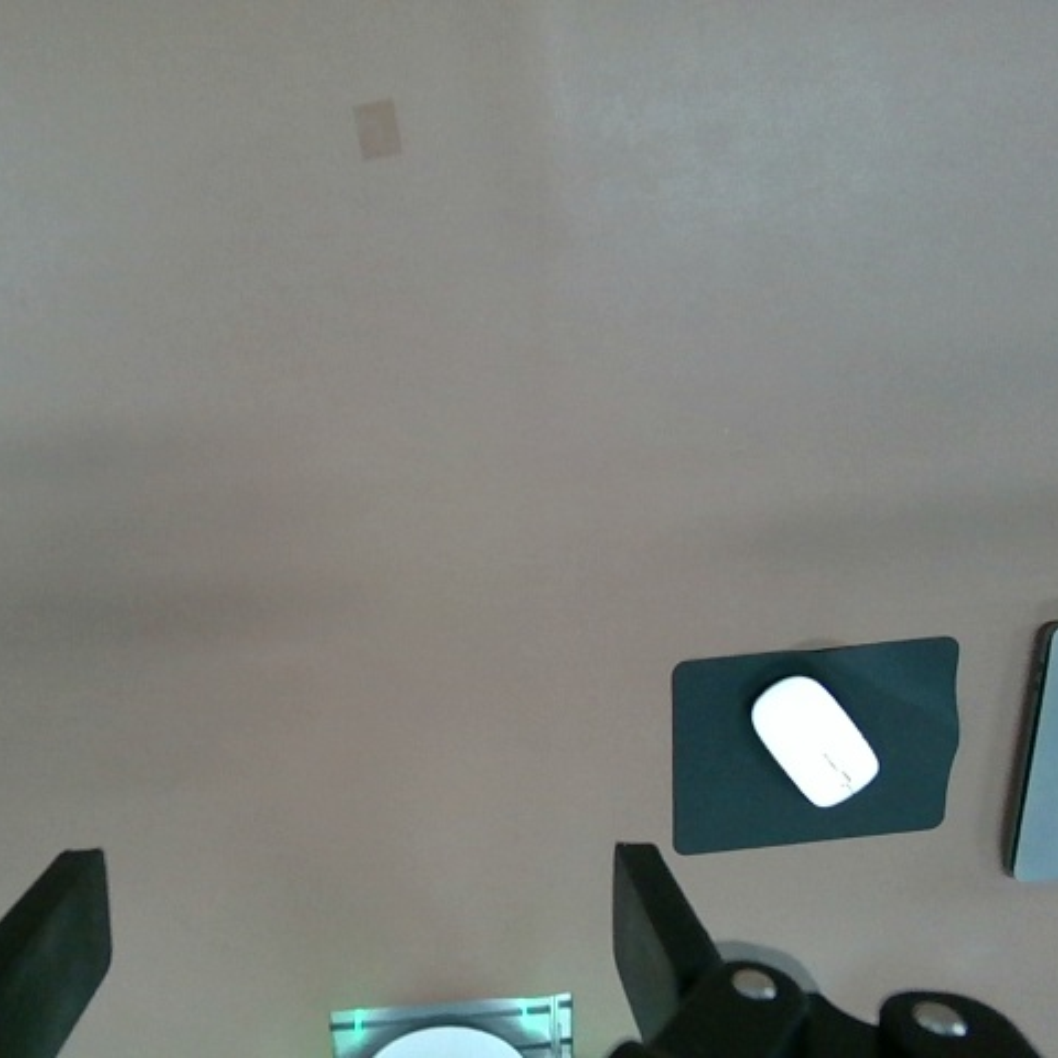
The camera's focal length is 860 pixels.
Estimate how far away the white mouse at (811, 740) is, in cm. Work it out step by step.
Real size: about 5.6 cm
Edge pixels: (781, 763), (846, 714)
Size in the image = sqrt((846 - 781)^2 + (763 - 714)^2) = 81 px
Distance from the camera = focal length * real size / size in the image = 860 * 5.6 / 81 = 59.5 cm
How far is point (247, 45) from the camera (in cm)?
47.6
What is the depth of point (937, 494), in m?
0.56
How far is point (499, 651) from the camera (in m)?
0.59
